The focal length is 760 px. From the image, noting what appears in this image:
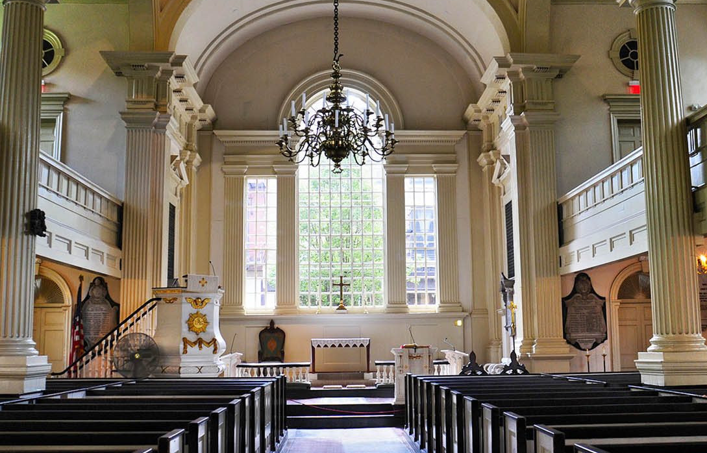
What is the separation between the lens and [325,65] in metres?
17.7

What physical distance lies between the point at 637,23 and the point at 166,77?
8120 millimetres

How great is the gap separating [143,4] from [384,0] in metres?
5.64

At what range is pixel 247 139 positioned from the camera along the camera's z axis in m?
17.3

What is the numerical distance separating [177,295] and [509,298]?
6872 millimetres

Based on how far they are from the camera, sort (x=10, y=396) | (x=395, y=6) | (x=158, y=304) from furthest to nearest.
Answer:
(x=395, y=6)
(x=158, y=304)
(x=10, y=396)

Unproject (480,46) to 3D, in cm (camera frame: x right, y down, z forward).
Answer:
(268, -382, 1612)

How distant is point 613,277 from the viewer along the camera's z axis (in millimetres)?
13694

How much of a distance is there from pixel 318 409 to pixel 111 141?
6180 mm

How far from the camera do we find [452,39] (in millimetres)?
17017

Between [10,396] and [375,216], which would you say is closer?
[10,396]

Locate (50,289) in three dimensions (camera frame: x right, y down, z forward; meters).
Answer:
(-5.47, 1.14, 13.78)

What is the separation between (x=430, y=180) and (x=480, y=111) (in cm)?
215

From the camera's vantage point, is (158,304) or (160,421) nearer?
(160,421)

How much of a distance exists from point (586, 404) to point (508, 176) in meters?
10.1

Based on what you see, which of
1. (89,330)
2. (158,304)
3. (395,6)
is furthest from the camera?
(395,6)

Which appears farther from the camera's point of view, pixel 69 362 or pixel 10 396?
pixel 69 362

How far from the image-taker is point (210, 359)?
10.4m

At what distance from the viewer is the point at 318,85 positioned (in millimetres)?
17459

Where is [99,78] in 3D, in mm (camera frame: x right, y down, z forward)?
(-4641, -2706, 13864)

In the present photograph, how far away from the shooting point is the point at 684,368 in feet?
24.3

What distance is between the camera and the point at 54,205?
10106 millimetres

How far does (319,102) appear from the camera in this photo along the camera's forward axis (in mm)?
18026
